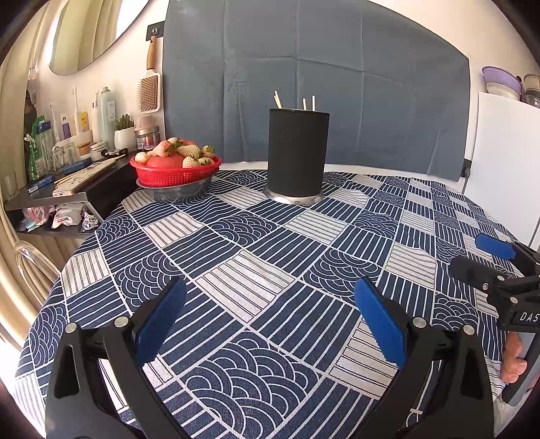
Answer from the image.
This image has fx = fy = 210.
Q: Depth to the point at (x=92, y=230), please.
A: 25.9 cm
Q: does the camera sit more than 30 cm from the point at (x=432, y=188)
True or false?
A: True
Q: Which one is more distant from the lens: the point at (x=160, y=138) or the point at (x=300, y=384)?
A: The point at (x=160, y=138)
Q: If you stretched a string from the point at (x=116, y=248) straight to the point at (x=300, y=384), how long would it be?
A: 26.7 cm
